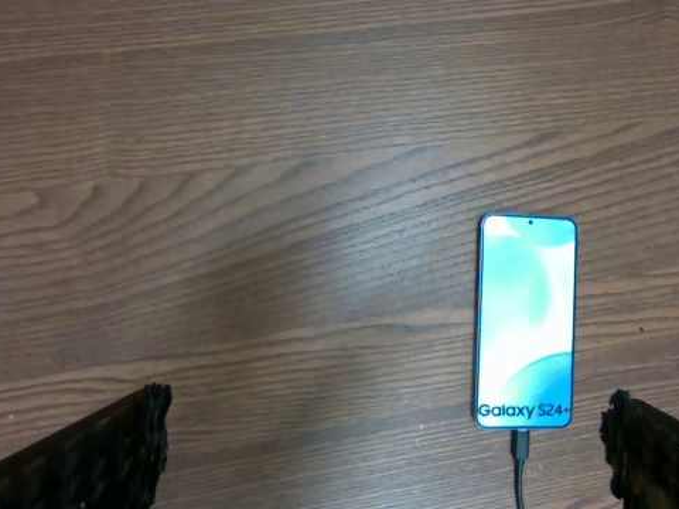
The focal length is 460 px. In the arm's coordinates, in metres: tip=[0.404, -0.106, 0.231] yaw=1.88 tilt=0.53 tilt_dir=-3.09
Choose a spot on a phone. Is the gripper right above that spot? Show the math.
Phone: at (526, 249)
Where the gripper would land: (343, 320)
Error right in the image: about 0.133 m
Error up in the image: about 0.052 m
Image right, in the arm's axes = (cos(yaw), sin(yaw)) = (cos(1.88), sin(1.88)) = (-0.304, 0.953)
Image up, in the arm's axes = (-sin(yaw), cos(yaw)) = (-0.953, -0.304)
Move = error right * image right + error up * image up = 0.133 * (-0.304, 0.953) + 0.052 * (-0.953, -0.304) = (-0.090, 0.111) m
New position = tip + move = (0.404, -0.106) + (-0.090, 0.111) = (0.314, 0.005) m
Length of the move = sqrt((-0.090)^2 + 0.111^2) = 0.143 m
Lined up (within 0.02 m)? 0.143 >= 0.02, so no
